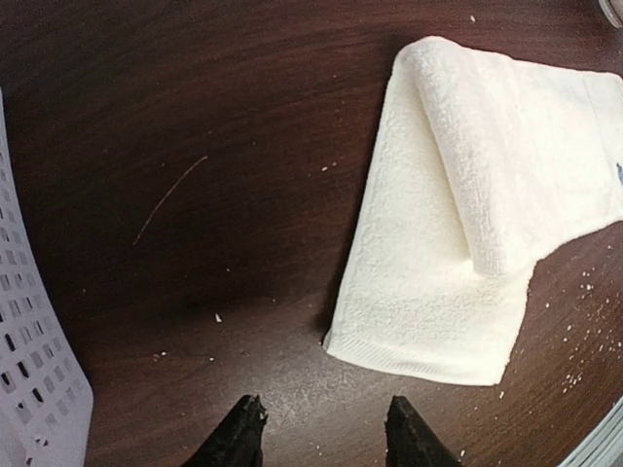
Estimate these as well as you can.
From the fingertips, how far forward (along the gripper axis) is the towel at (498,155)? 3.4 inches.
left/right + up/down from the tool axis to the towel 3.5 inches right, then 2.7 inches up.
